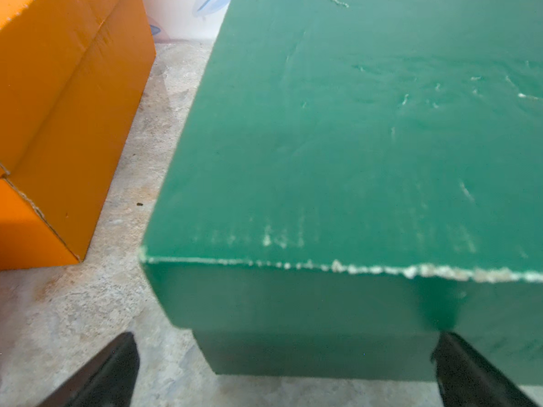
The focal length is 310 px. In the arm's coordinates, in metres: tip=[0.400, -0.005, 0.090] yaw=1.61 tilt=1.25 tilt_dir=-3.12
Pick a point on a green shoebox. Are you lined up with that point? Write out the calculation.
Green shoebox: at (445, 91)
Where the gripper would land if lowered vertically: (297, 350)
Offset right in the image ≈ 0.055 m
Offset up in the image ≈ 0.074 m
Image right, in the arm's axes = (cos(yaw), sin(yaw)) = (cos(1.61), sin(1.61)) = (-0.039, 0.999)
Image up, in the arm's axes = (-sin(yaw), cos(yaw)) = (-0.999, -0.039)
Move = offset right × image right + offset up × image up = 0.055 × (-0.039, 0.999) + 0.074 × (-0.999, -0.039) = (-0.076, 0.052) m
Goal = tip + move = (0.400, -0.005) + (-0.076, 0.052) = (0.324, 0.047) m
Distance to move = √((-0.076)² + 0.052²) = 0.092 m
Lined up (within 0.02 m)? 0.092 ≥ 0.02, so no
